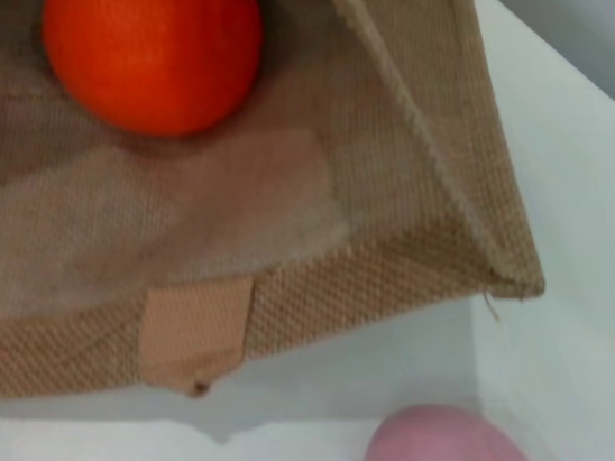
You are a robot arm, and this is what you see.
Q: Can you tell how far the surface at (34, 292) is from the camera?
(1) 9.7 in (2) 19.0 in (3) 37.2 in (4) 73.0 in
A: (1) 9.7 in
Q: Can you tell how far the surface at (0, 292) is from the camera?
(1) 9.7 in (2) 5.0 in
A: (1) 9.7 in
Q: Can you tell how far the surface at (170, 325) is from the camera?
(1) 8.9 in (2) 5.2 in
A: (1) 8.9 in
